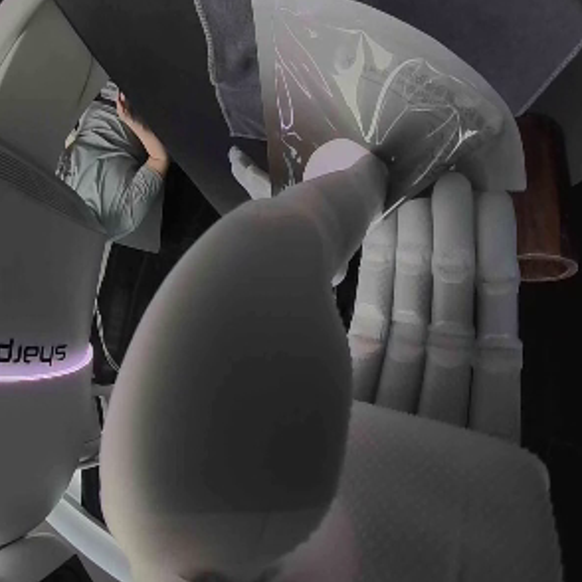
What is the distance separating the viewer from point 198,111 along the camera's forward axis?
0.321m

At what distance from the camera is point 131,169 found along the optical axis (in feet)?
3.338

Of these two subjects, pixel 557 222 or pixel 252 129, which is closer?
pixel 557 222

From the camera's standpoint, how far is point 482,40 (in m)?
0.124

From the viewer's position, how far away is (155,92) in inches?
11.61

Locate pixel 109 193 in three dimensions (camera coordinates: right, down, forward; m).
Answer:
(-0.753, -0.307, 0.940)

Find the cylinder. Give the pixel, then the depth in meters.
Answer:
[547,198], 0.142 meters

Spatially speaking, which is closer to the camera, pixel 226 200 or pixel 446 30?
pixel 446 30

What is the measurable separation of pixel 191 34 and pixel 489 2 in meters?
0.254

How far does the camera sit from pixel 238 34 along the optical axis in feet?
0.629

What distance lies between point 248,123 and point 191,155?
184 mm

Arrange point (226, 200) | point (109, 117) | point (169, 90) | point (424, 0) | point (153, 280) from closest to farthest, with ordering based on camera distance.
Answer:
point (424, 0)
point (169, 90)
point (226, 200)
point (109, 117)
point (153, 280)

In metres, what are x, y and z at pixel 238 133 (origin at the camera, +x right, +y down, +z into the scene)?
(-0.076, -0.174, 0.346)

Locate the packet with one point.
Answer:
[363,90]

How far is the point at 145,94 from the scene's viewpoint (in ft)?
0.985

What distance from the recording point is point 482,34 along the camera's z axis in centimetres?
12.0

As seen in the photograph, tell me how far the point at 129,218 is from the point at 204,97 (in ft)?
2.999

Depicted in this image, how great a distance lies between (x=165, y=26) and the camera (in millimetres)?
196

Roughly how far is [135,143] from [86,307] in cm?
105.5
